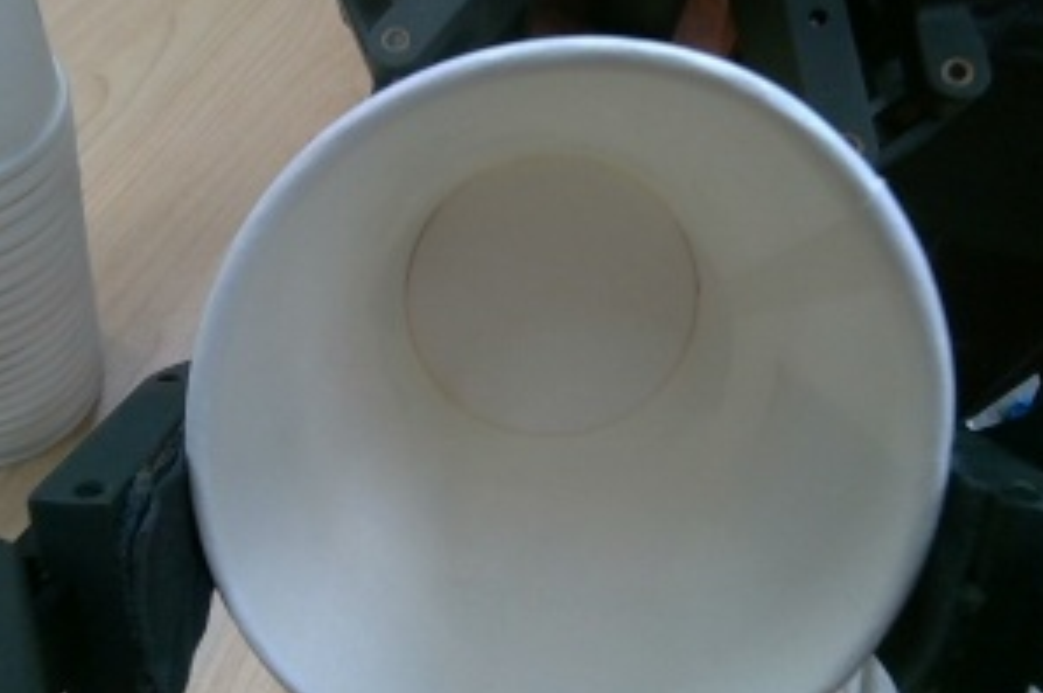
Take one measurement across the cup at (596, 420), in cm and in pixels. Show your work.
True size ≈ 7.6 cm
Opposite edges: (187, 420), (950, 420)
Size in the image = 950 - 187 = 763 px
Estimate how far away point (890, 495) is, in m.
0.080
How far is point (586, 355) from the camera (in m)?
0.143
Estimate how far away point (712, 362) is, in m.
0.122
